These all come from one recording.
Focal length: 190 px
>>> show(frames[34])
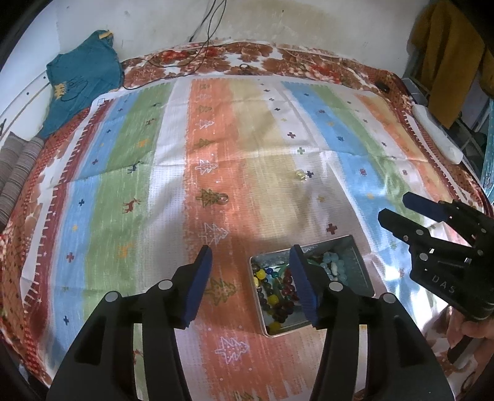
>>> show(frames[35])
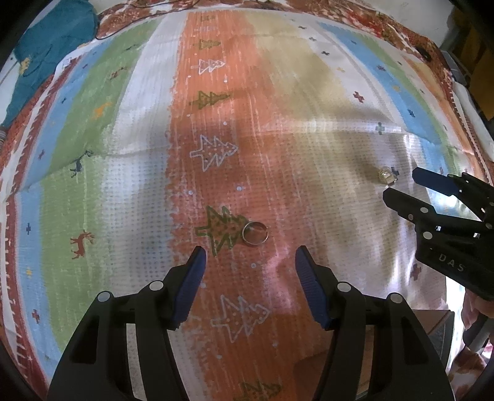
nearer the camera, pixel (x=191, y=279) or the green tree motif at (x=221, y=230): pixel (x=191, y=279)
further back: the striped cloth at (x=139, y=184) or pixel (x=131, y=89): pixel (x=131, y=89)
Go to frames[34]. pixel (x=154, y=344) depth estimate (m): 0.044
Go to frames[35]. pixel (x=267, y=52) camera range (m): 0.206
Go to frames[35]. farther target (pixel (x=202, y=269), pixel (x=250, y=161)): pixel (x=250, y=161)
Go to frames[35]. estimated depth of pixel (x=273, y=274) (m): 0.133
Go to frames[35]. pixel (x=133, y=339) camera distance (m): 0.100
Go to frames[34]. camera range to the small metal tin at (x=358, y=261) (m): 0.204
